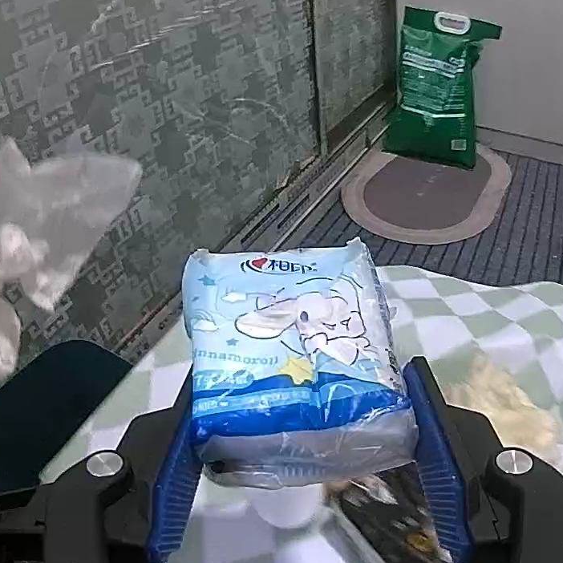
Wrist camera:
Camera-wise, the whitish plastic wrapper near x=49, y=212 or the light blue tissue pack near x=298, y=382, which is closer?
the light blue tissue pack

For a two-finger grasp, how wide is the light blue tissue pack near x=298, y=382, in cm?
4.7 centimetres

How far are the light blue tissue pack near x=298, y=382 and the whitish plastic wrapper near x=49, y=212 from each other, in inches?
5.5 inches

